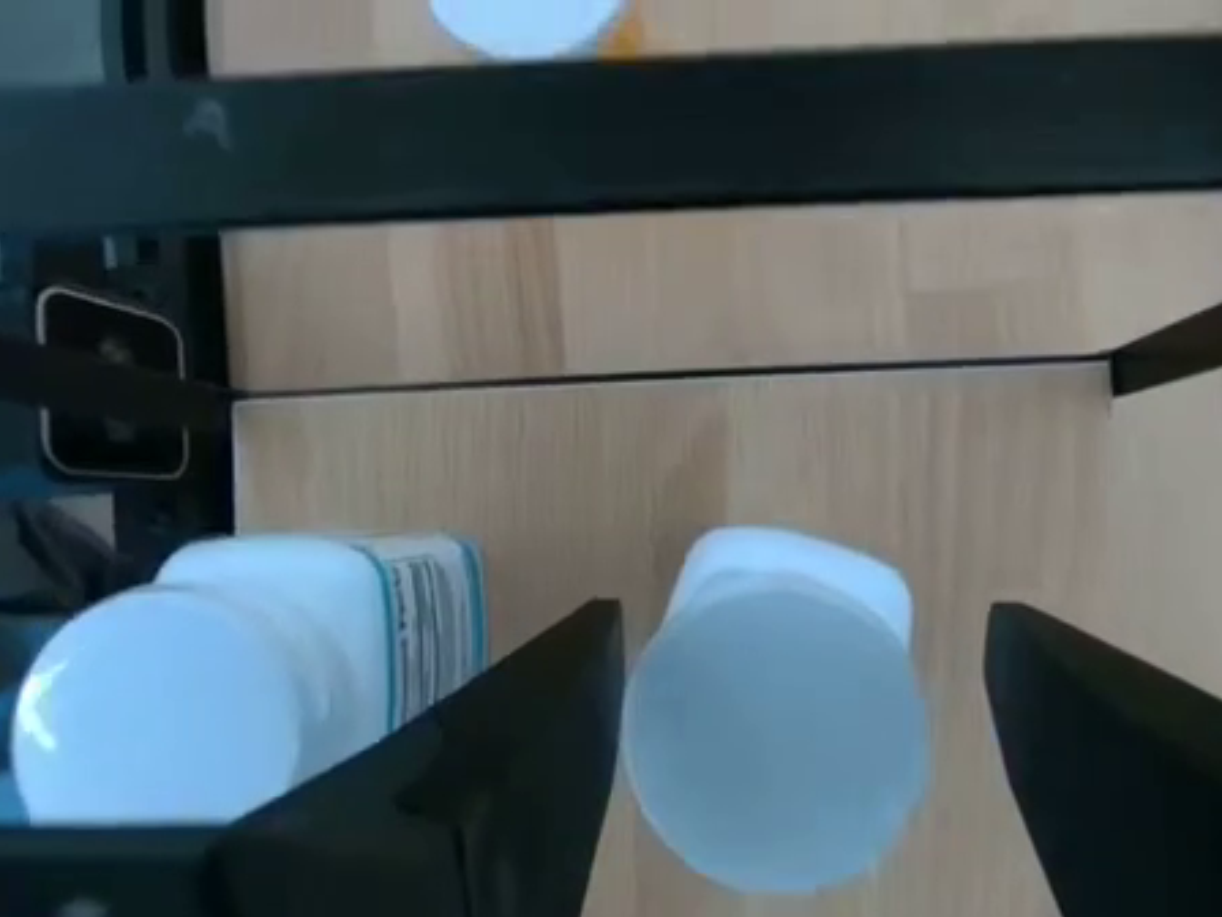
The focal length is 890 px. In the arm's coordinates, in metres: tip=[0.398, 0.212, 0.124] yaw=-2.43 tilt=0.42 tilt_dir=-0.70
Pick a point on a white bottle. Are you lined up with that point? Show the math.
White bottle: at (770, 716)
Where the gripper would land: (816, 638)
Offset right in the image ≈ -0.006 m
Offset up in the image ≈ -0.010 m
Image right, in the arm's axes = (cos(yaw), sin(yaw)) = (cos(-2.43), sin(-2.43)) = (-0.757, -0.653)
Image up, in the arm's axes = (-sin(yaw), cos(yaw)) = (0.653, -0.757)
Move = offset right × image right + offset up × image up = -0.006 × (-0.757, -0.653) + (-0.010) × (0.653, -0.757) = (-0.002, 0.011) m
Target = tip + move = (0.398, 0.212) + (-0.002, 0.011) = (0.396, 0.223) m
Distance to move = √((-0.002)² + 0.011²) = 0.011 m
Lined up (within 0.02 m)? 0.011 < 0.02, so yes
